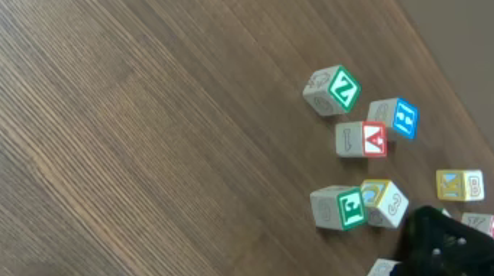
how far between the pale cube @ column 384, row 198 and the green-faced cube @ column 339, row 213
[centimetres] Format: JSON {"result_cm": 5.1}
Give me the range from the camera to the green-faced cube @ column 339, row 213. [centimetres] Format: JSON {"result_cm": 37.0}
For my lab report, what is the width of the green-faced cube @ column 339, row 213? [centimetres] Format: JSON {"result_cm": 3.9}
